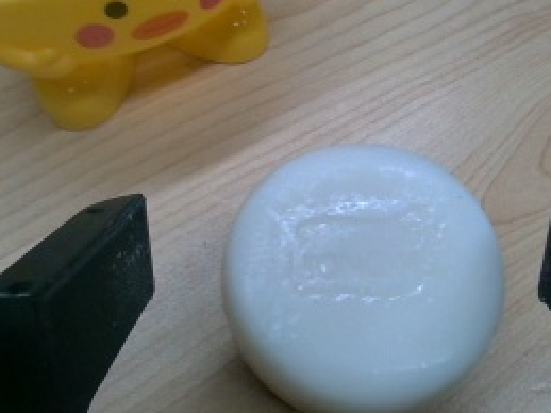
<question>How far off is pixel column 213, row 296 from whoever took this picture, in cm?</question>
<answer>Approximately 13.5 centimeters.</answer>
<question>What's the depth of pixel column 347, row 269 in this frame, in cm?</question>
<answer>Approximately 10.0 centimeters.</answer>
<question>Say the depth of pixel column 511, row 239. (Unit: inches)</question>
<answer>Approximately 5.5 inches.</answer>
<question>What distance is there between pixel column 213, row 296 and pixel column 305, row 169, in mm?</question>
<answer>Approximately 49 millimeters.</answer>
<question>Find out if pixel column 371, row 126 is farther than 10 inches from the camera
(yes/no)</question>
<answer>No.</answer>
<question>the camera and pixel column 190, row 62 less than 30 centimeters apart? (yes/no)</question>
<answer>Yes.</answer>
